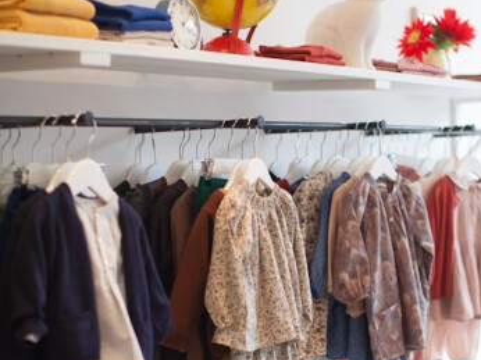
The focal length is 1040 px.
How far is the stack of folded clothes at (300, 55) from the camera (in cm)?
253.5
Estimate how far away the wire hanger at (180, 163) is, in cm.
250.6
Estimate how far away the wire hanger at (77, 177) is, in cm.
201.0
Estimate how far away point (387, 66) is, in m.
2.922
